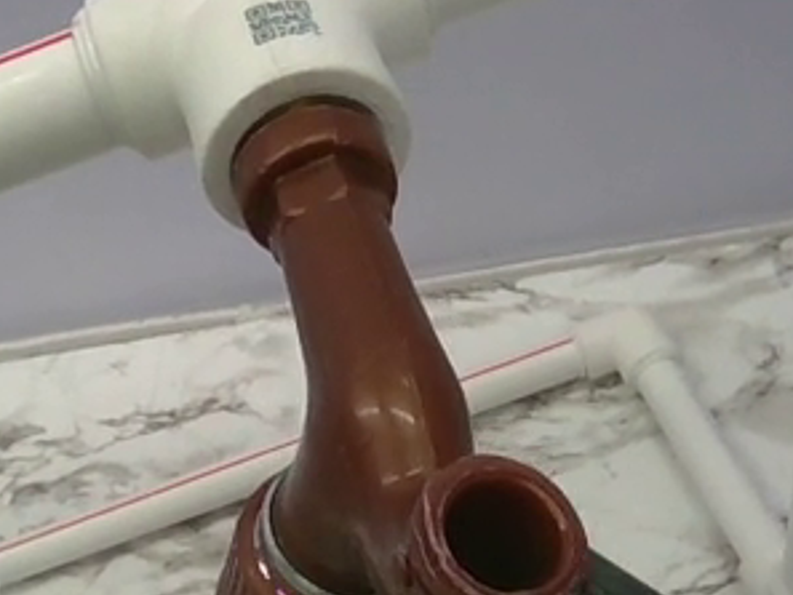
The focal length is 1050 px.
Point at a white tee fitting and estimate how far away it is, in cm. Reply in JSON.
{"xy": [271, 30], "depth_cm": 17.3}
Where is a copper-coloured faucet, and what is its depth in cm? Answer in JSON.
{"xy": [361, 409], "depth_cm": 13.8}
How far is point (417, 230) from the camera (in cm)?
67.1
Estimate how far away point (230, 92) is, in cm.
17.0
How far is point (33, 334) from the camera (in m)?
0.78
